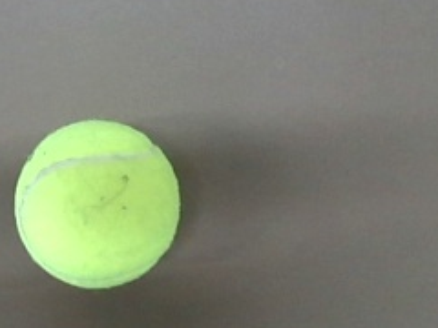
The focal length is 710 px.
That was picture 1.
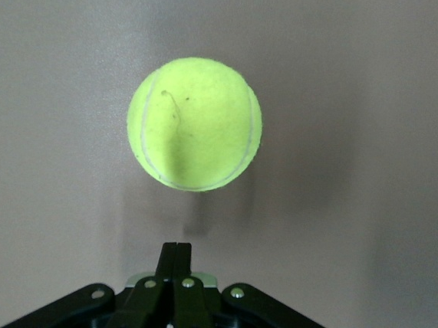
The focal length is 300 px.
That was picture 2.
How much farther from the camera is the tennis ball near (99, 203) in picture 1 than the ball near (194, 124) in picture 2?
13.6 centimeters
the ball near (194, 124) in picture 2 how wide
5.7 centimeters
